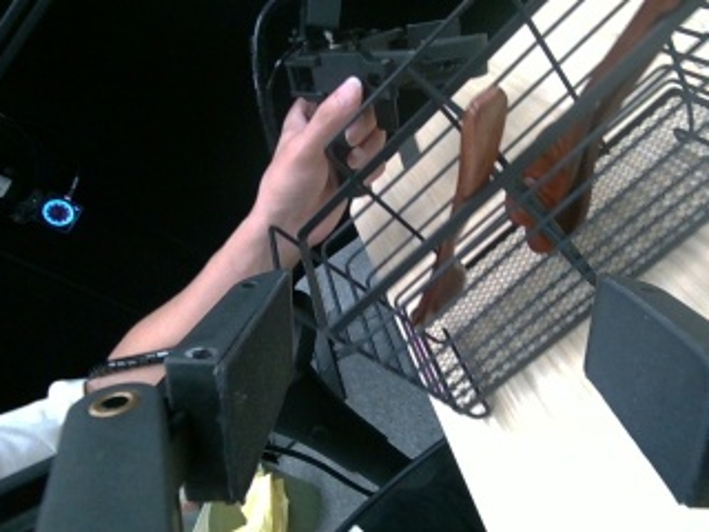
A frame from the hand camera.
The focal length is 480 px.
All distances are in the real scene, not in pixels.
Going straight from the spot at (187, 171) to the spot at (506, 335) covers 98.6 cm.
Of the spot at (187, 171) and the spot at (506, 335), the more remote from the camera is the spot at (187, 171).
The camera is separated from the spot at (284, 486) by 119.6 cm.
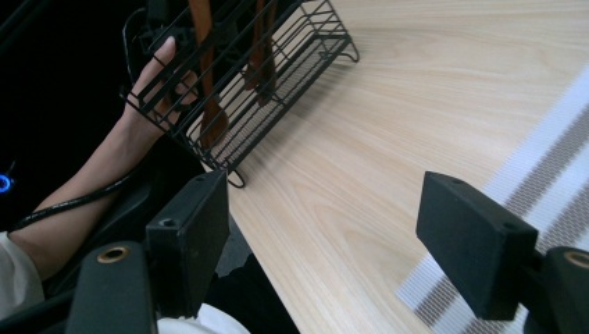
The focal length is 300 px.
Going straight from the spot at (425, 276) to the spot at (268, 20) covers 26.1 cm.
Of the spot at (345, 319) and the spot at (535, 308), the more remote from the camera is the spot at (345, 319).
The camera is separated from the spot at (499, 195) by 17.0 cm.
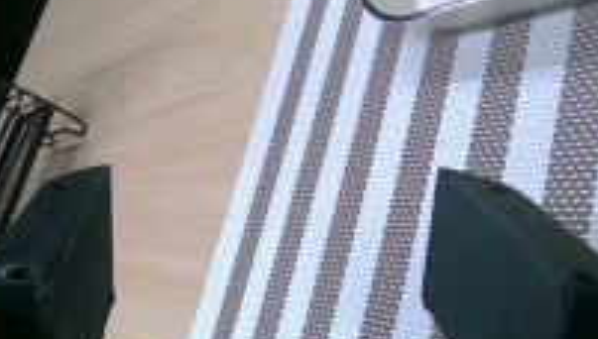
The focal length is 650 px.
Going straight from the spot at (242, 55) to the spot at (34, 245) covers 22.8 cm.
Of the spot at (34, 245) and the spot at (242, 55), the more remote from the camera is the spot at (242, 55).
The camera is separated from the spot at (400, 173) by 19.3 cm.
